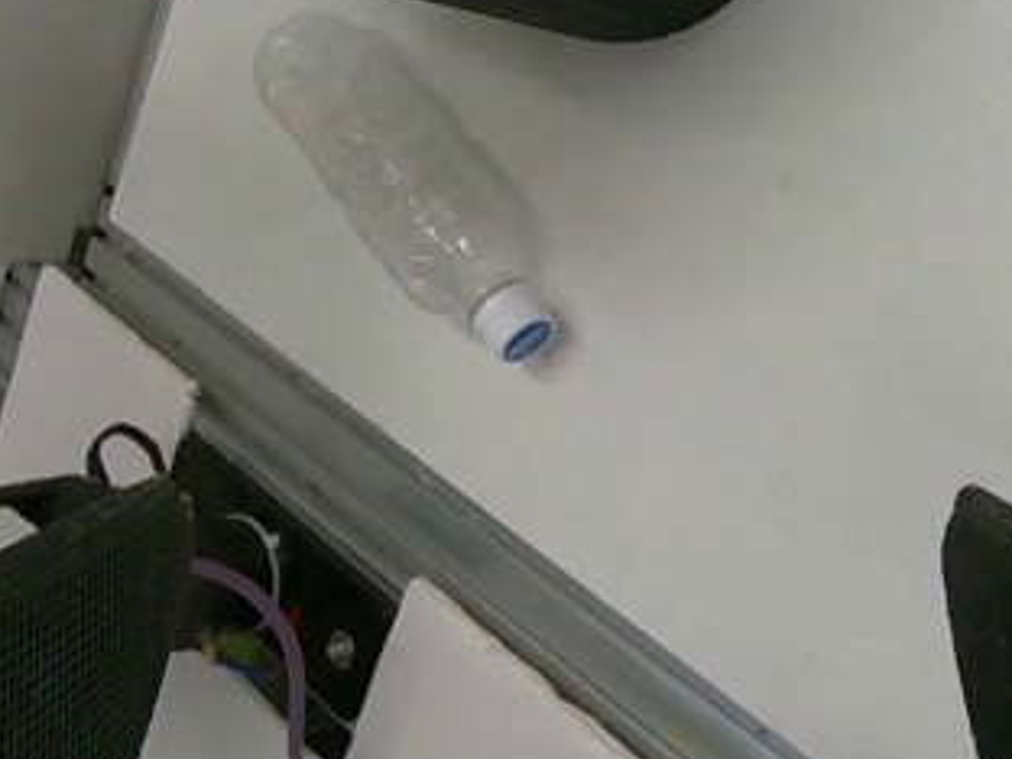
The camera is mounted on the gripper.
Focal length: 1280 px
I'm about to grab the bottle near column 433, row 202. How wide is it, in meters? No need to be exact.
0.07 m

